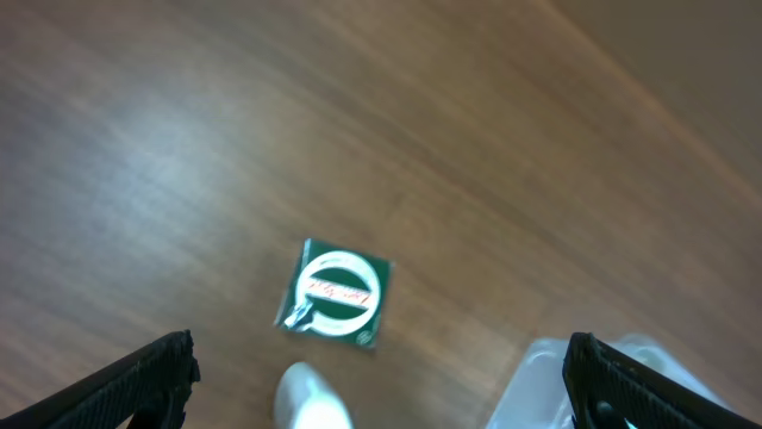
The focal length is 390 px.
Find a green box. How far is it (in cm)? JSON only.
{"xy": [331, 305], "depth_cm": 25.8}
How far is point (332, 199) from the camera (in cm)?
30.2
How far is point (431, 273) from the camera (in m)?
0.32
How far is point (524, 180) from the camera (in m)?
0.36
